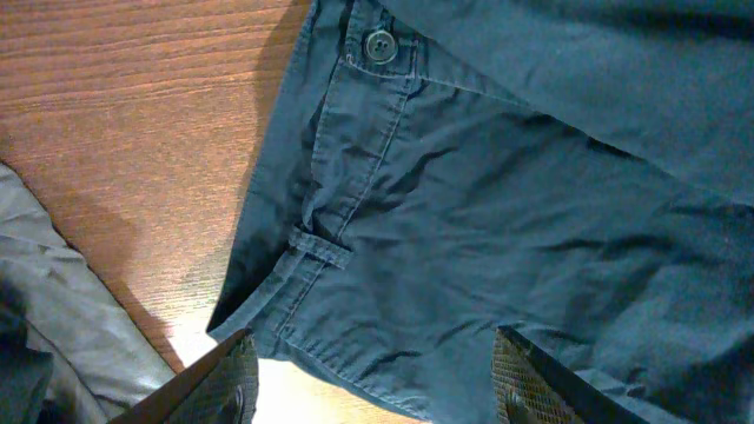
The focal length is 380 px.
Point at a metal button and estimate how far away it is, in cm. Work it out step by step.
Position in the image: (381, 47)
Opposite edges: (373, 32), (388, 61)
Apparent size = √((388 - 373)² + (61 - 32)²) = 33 px
Actual size ≈ 1.5 cm
Distance = focal length · actual size / apparent size = 380 · 1.5 / 33 = 17.3 cm
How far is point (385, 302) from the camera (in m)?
0.230
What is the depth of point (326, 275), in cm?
22.5
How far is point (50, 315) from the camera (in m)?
0.234
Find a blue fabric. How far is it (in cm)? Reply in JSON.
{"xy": [501, 180], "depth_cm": 21.8}
